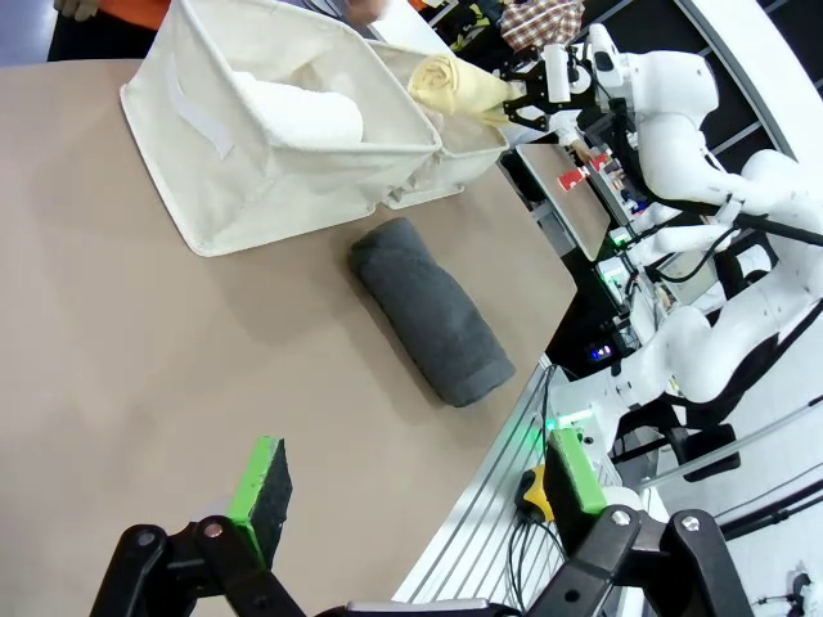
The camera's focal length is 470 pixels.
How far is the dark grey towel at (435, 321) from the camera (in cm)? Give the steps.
Physical span ≈ 20.3 cm
Edges: (374, 230), (485, 394)
Span in pixels = √((485 − 374)² + (394 − 230)²) = 198 px
Distance = focal length × physical span ÷ span in pixels = 470 × 20.3 ÷ 198 = 48.2 cm
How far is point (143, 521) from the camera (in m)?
0.240
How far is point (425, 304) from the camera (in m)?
0.468
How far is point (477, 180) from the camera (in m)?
0.949
